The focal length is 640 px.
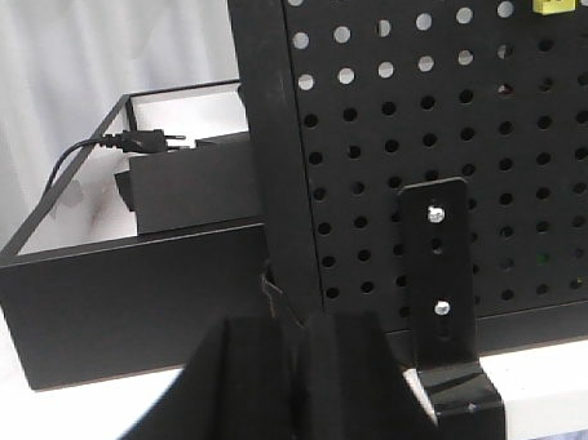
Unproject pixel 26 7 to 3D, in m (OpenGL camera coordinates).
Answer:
(-0.383, 0.306, -0.909)

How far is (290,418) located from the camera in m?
0.08

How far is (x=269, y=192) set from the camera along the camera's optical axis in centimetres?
26.4

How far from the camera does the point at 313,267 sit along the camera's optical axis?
281mm

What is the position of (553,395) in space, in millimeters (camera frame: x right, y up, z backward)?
(115, -78, -287)

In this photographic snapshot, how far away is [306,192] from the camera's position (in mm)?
266

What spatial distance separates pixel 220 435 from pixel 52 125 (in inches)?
38.68

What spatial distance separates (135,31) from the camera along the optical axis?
94.4 cm

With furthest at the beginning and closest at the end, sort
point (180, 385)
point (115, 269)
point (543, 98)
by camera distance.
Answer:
point (115, 269)
point (543, 98)
point (180, 385)

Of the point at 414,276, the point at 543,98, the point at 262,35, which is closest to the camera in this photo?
the point at 262,35

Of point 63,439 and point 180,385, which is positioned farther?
point 63,439

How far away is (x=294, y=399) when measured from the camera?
0.292 feet

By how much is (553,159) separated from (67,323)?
0.24 meters

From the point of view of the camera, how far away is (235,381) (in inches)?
3.62

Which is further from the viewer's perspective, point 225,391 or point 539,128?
point 539,128

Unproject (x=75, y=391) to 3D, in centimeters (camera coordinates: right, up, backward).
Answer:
(-11.0, -8.7, -32.8)

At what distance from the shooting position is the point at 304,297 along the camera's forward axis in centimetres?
28.6

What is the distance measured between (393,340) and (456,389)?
34 mm

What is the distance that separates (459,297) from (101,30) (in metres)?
0.81

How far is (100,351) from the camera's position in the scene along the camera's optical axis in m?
0.33

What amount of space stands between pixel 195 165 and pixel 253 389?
0.789 ft

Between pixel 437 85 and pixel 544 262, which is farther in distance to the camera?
pixel 544 262

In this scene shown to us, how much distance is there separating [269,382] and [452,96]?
19.1 cm
